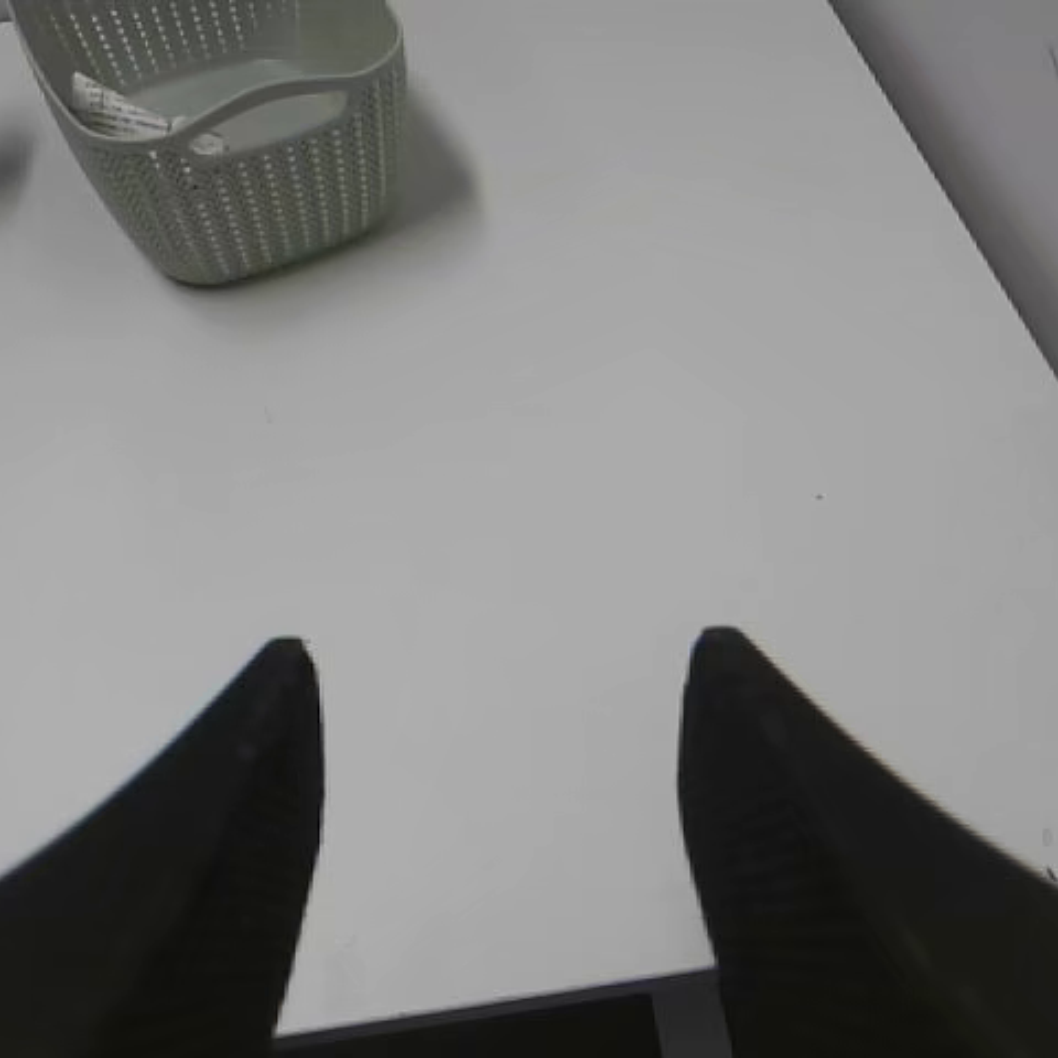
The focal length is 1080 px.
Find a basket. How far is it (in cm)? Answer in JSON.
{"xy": [283, 214], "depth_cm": 47.3}
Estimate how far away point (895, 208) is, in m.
0.509
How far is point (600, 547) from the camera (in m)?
0.403
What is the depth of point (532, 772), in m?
0.352
